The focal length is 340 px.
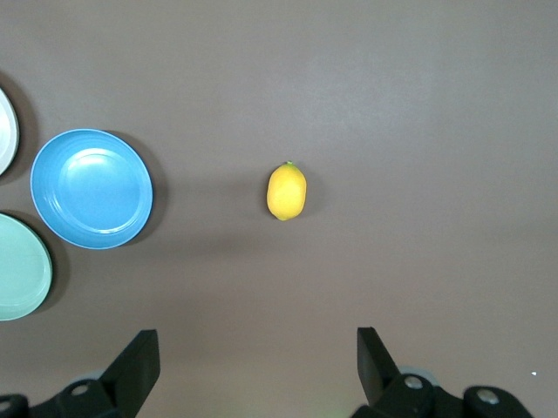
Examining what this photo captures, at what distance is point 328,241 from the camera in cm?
58.7

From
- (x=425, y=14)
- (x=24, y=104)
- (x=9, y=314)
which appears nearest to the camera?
(x=425, y=14)

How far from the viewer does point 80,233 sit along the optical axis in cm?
57.5

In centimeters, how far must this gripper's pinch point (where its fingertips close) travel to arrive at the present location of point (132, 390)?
6.0

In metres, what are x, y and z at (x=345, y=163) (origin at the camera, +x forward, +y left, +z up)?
(0.560, -0.107, 0.078)

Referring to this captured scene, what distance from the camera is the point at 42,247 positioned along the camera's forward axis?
579mm

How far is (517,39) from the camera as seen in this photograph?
1.700ft

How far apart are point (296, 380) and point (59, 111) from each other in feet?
2.079

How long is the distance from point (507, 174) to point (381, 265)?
10.17 inches

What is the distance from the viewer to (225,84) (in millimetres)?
539

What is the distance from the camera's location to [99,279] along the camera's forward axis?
1.995 feet

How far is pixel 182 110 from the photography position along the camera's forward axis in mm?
547

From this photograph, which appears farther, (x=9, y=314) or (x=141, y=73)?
(x=9, y=314)

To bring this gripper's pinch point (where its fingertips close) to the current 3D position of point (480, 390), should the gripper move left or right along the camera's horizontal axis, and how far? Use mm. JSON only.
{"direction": "right", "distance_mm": 70}

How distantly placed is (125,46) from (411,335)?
700mm

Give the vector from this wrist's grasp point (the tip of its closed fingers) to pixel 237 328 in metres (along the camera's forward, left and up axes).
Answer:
(0.459, 0.070, -0.160)

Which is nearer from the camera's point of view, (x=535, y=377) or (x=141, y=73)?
(x=141, y=73)

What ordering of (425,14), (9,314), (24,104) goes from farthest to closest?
(9,314)
(24,104)
(425,14)

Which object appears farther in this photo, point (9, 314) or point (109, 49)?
point (9, 314)

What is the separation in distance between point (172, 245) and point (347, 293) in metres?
0.324

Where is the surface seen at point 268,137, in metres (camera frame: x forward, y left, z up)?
(0.554, 0.022, 0.120)

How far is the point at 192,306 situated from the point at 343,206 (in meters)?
0.326

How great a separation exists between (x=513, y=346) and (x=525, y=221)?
0.239 m

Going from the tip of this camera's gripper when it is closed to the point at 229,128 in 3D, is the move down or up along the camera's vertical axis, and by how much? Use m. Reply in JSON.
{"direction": "up", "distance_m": 0.194}

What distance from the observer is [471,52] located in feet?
1.716

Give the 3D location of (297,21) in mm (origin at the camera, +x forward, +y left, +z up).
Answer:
(518, -26, 293)

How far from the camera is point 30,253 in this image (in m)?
0.589
